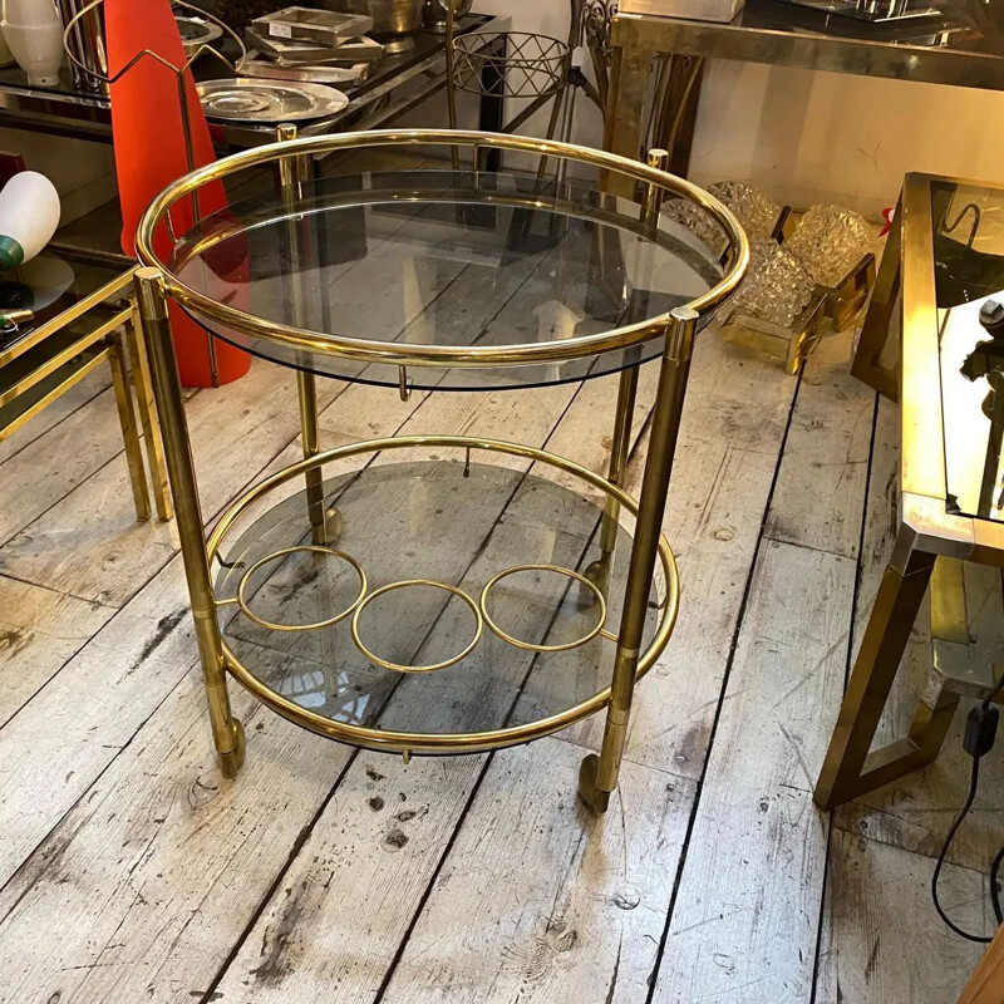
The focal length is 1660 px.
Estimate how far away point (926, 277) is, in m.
2.040
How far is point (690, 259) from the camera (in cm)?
172.1
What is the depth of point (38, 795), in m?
1.747
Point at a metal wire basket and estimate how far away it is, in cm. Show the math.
Position in the image: (508, 64)
Edges: (452, 62), (566, 65)
Size in the image = √((566 - 452)² + (65 - 62)²) = 114 px
Real size ≈ 20.9 cm
Distance = focal length × real size / size in the image = 1660 × 20.9 / 114 = 304.3 cm
